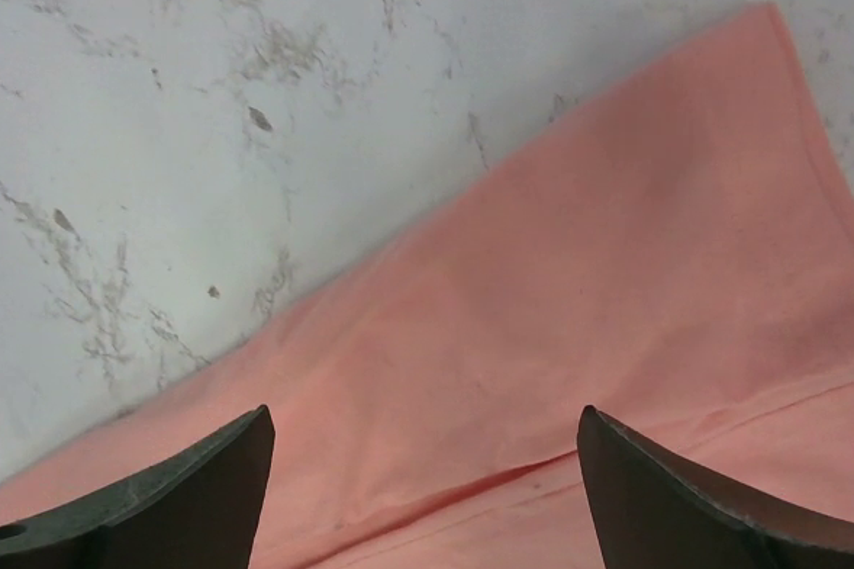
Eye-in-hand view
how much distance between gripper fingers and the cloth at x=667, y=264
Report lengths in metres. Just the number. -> 0.109
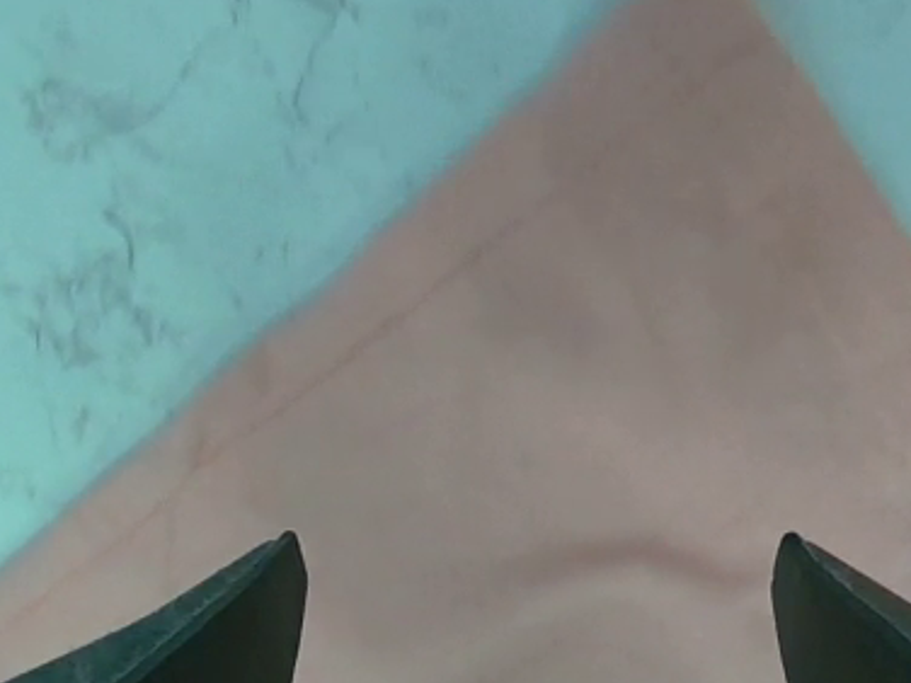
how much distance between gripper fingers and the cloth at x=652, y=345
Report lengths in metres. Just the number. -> 0.072
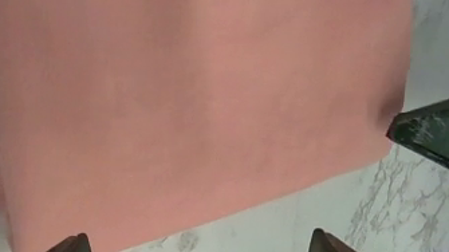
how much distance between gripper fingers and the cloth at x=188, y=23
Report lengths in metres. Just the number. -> 0.104
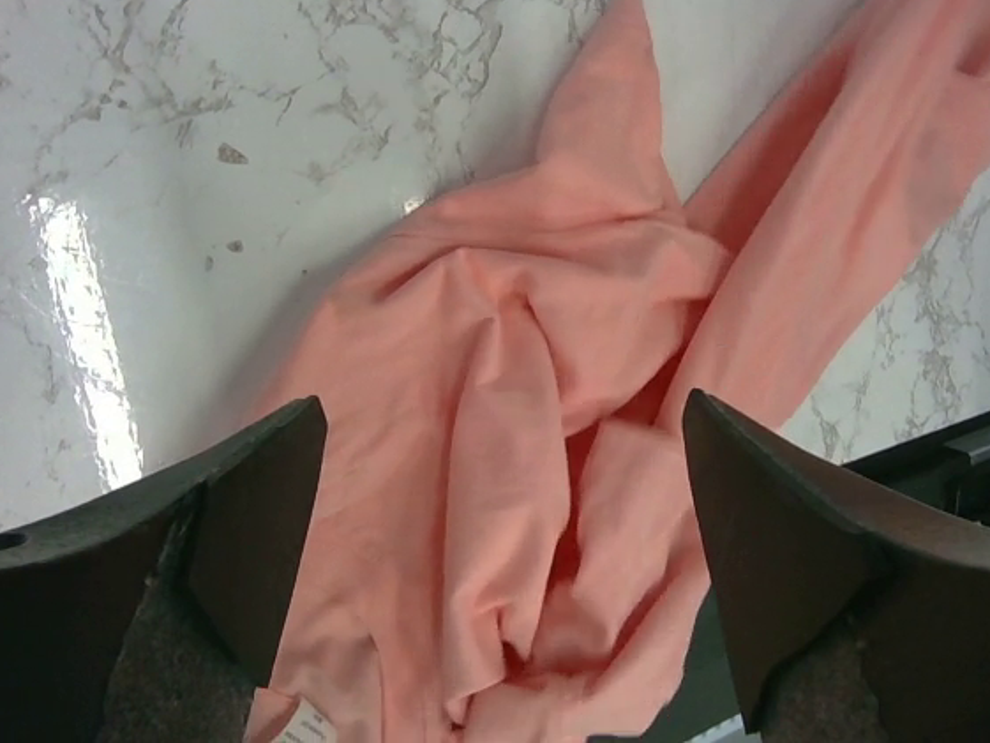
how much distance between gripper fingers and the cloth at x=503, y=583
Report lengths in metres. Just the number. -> 0.166
